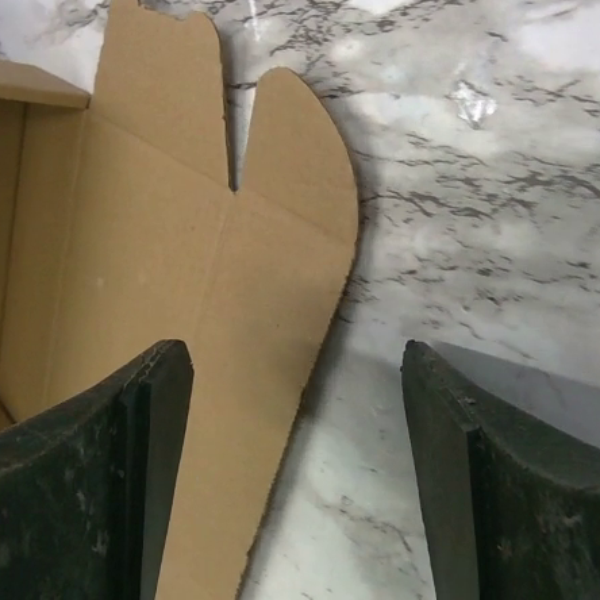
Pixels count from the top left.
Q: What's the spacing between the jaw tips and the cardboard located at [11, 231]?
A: Estimated at 18.5 centimeters.
